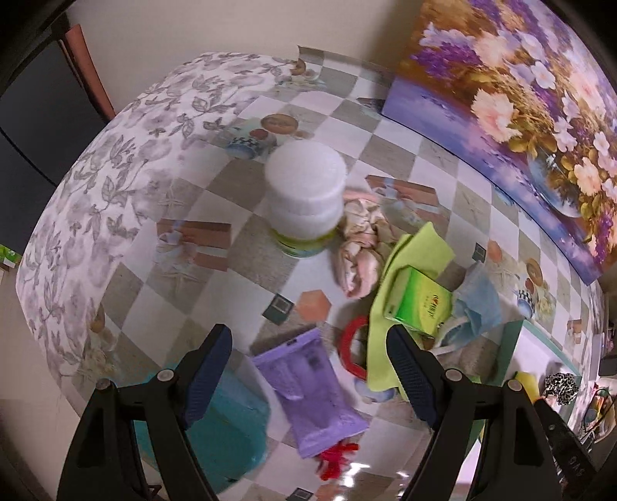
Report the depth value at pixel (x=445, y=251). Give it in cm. 19.3 cm
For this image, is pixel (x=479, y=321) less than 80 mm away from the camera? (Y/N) N
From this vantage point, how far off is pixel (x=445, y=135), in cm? 26.2 cm
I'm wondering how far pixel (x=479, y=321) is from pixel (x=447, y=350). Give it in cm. 4.0 cm
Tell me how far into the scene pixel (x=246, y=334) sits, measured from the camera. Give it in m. 0.198 m
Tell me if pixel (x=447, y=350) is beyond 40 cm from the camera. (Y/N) N
